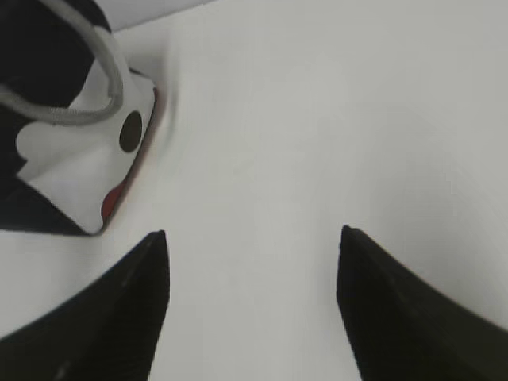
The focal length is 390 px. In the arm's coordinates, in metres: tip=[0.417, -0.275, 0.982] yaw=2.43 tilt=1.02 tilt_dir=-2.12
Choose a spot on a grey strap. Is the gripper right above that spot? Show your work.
Grey strap: pixel (53, 115)
Going straight down, the gripper lands at: (320, 357)
Gap right in the picture ≈ -0.199 m
Gap up in the picture ≈ 0.188 m
Picture right, in the arm's axes = (cos(yaw), sin(yaw)) = (cos(2.43), sin(2.43)) = (-0.757, 0.653)
Picture up, in the arm's axes = (-sin(yaw), cos(yaw)) = (-0.653, -0.757)
Move = gap right × picture right + gap up × picture up = -0.199 × (-0.757, 0.653) + 0.188 × (-0.653, -0.757) = (0.028, -0.272) m
New position = tip + move = (0.417, -0.275) + (0.028, -0.272) = (0.445, -0.547) m
Length of the move = √(0.028² + (-0.272)²) = 0.273 m
Lined up (within 0.02 m)? 0.273 ≥ 0.02, so no
